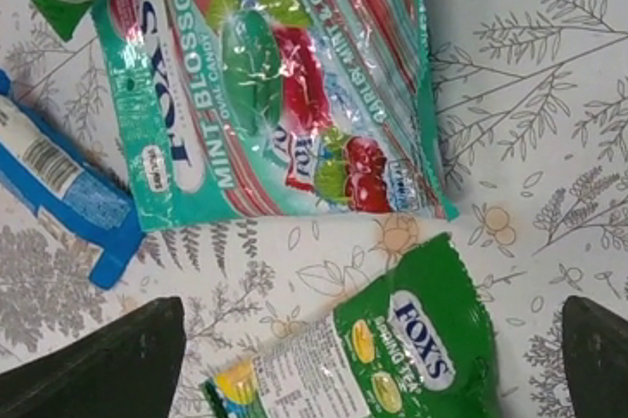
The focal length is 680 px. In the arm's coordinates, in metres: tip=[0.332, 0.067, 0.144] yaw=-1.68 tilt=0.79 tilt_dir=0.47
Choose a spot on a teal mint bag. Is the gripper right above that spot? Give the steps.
Teal mint bag: at (266, 49)
Where the gripper would land: (538, 206)
Error right in the picture ≈ -0.105 m
Error up in the picture ≈ 0.059 m
Picture right, in the arm's axes = (cos(yaw), sin(yaw)) = (cos(-1.68), sin(-1.68)) = (-0.109, -0.994)
Picture up, in the arm's axes = (-sin(yaw), cos(yaw)) = (0.994, -0.109)
Move = error right × picture right + error up × picture up = -0.105 × (-0.109, -0.994) + 0.059 × (0.994, -0.109) = (0.070, 0.098) m
New position = tip + move = (0.332, 0.067) + (0.070, 0.098) = (0.402, 0.165) m
Length of the move = √(0.070² + 0.098²) = 0.120 m
Lined up (within 0.02 m)? 0.120 ≥ 0.02, so no
